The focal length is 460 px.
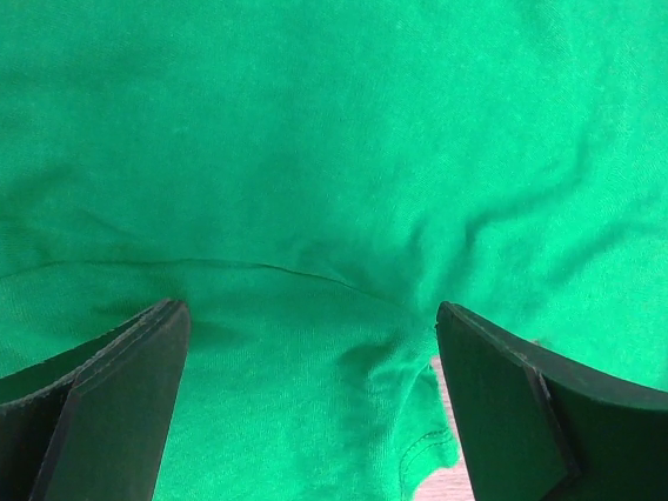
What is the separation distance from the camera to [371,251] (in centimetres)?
18.0

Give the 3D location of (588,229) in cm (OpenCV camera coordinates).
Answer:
(12.2, -1.0, 22.4)

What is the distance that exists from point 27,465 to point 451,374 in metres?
0.106

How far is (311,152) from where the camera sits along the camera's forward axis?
0.165 meters

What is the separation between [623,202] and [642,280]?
0.048 metres

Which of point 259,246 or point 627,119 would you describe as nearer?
point 259,246

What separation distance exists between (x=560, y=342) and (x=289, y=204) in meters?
0.156

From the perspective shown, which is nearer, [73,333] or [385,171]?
[73,333]

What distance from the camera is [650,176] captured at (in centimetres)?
23.3

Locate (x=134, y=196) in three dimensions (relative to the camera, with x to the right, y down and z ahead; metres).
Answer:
(-0.063, -0.017, 0.143)

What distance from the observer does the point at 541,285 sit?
0.709 feet

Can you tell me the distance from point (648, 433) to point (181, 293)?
13.5 centimetres

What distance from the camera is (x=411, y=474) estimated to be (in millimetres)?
205

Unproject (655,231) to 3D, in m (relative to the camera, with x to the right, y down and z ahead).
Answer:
(0.167, -0.010, 0.242)

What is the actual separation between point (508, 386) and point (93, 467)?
0.272 feet

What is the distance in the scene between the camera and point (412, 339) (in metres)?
0.187

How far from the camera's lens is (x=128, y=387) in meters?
0.100

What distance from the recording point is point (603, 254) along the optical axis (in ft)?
0.756

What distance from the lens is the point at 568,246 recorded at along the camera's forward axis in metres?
0.220

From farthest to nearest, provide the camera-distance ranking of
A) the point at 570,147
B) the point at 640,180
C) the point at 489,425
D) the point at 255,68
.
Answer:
the point at 640,180
the point at 570,147
the point at 255,68
the point at 489,425

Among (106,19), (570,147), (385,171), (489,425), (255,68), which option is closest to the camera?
(489,425)

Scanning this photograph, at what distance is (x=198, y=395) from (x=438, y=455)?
115 mm

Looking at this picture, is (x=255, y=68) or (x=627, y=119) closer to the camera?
(x=255, y=68)
